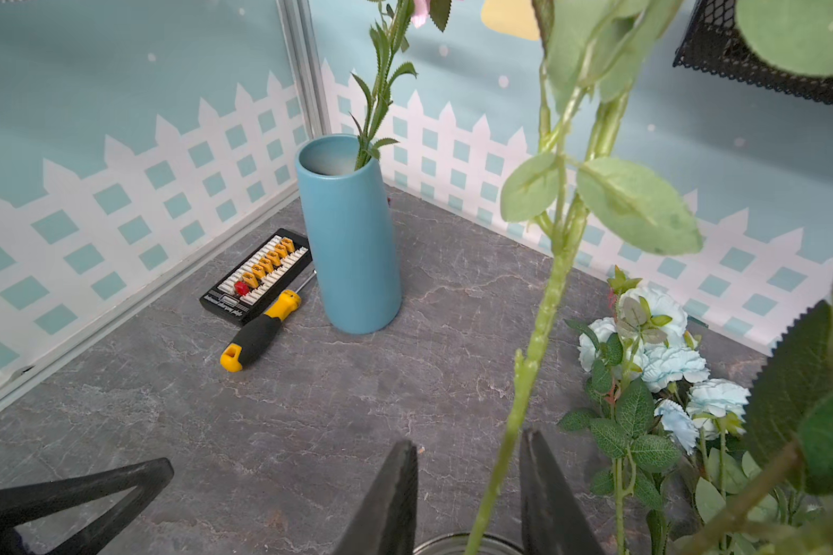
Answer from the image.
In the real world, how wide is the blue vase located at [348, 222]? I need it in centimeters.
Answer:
8.3 centimeters
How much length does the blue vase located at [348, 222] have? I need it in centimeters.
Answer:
21.7 centimeters
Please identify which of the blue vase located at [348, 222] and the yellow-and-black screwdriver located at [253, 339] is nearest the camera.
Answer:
The blue vase
